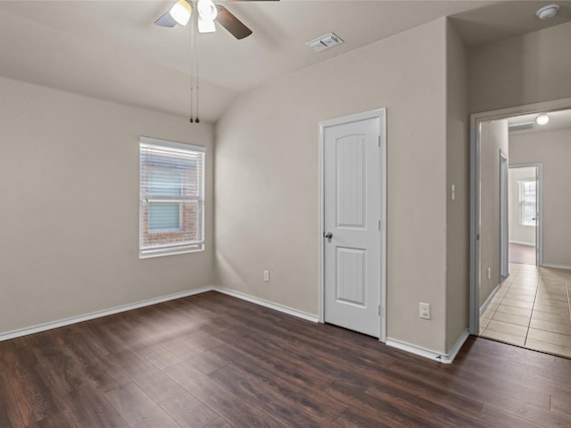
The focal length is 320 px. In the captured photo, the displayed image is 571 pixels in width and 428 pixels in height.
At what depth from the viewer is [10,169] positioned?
3166 millimetres

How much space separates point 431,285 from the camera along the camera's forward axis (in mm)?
2632

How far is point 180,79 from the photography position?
382 centimetres

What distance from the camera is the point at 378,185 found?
9.66 ft

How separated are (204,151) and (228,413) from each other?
352cm

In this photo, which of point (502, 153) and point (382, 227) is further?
point (502, 153)

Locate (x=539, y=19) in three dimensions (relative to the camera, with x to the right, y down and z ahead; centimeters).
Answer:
(201, -154, 246)

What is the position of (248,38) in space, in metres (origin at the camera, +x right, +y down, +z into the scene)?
(-0.33, -1.59, 2.91)

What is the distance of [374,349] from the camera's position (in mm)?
2781

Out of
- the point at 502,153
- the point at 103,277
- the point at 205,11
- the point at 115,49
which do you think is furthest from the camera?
the point at 502,153

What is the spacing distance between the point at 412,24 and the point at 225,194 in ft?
10.1

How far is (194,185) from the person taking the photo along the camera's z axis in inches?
184

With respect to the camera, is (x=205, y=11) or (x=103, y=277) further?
(x=103, y=277)

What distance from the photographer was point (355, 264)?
10.3 feet

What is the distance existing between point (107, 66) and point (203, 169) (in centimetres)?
173

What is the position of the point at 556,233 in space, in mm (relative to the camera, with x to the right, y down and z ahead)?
(5468, 384, 6266)

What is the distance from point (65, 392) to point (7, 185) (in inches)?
81.7

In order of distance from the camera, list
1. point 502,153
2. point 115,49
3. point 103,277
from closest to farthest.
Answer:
point 115,49 < point 103,277 < point 502,153

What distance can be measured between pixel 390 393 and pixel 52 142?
12.7ft

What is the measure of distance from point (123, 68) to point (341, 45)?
89.2 inches

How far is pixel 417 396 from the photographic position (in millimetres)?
2103

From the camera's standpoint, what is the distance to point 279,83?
12.4 feet

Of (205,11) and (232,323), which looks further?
(232,323)
